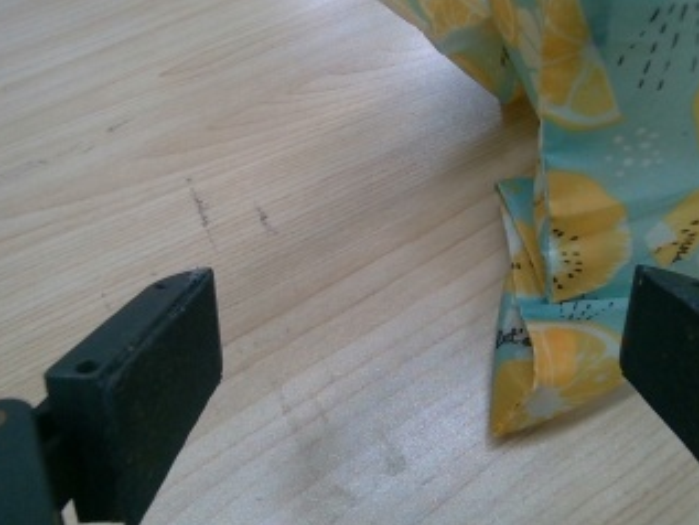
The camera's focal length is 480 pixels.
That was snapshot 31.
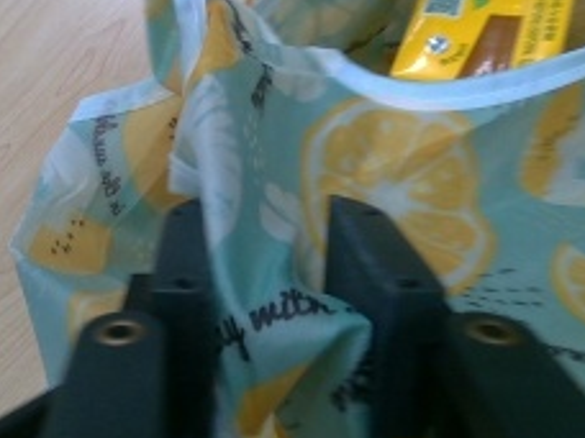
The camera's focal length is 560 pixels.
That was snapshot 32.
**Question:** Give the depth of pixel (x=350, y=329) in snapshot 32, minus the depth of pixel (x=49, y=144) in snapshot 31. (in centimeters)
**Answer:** -15.1 cm

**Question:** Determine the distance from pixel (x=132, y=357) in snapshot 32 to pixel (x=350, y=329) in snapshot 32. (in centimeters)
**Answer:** 3.2 cm

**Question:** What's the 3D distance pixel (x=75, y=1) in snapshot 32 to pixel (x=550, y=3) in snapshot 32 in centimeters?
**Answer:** 27.3 cm

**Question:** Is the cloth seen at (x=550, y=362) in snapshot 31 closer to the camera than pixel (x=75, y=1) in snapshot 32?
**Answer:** Yep

